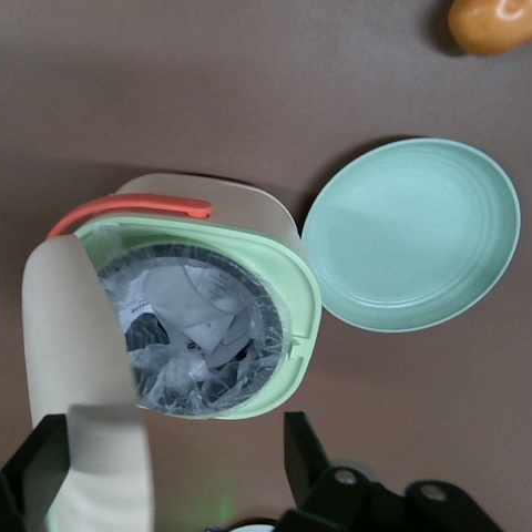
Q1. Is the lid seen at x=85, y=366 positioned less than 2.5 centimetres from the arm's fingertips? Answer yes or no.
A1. no

